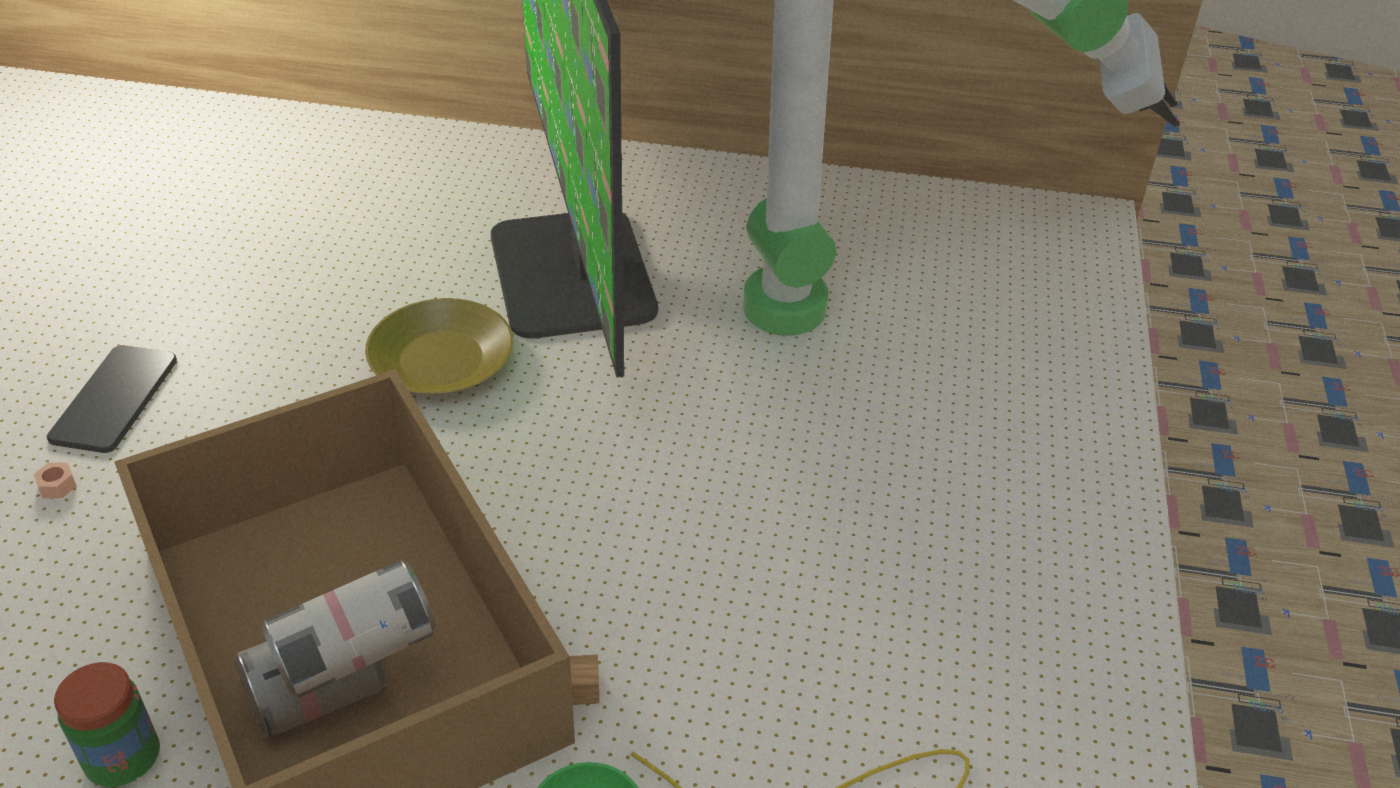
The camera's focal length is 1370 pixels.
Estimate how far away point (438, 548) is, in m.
1.29
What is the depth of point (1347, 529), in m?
2.56
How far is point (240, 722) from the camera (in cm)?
115.0
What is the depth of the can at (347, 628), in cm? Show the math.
Actual span: about 12.1 cm
Opposite edges: (275, 661), (424, 595)
Apparent span = sqrt((424 - 275)^2 + (661 - 595)^2) = 163 px
Depth = focal length * actual span / apparent span = 1370 * 12.1 / 163 = 101.7 cm
